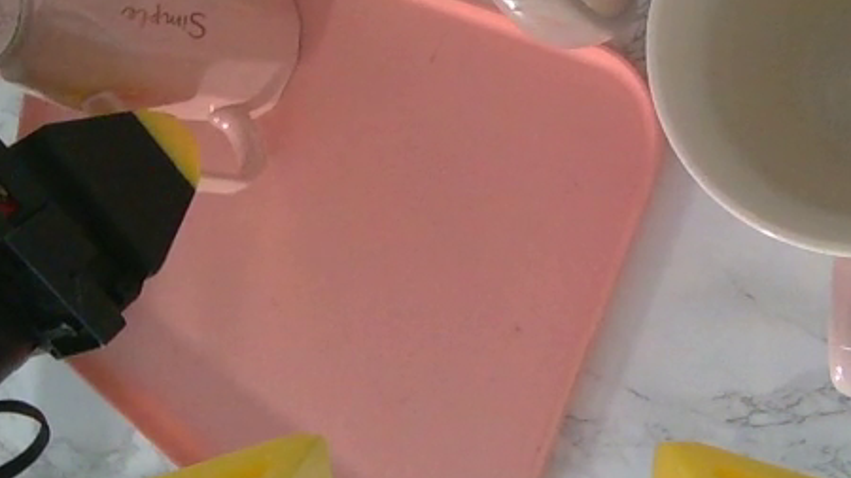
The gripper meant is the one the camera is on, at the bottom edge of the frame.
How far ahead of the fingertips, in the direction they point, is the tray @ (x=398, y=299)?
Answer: 7.8in
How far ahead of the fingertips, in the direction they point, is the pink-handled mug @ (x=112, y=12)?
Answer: 7.8in
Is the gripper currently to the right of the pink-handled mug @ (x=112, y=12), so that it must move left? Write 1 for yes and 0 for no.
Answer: 1
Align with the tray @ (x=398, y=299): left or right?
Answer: left
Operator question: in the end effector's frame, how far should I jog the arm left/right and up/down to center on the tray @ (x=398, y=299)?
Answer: 1.6in to the left, then 4.1in down
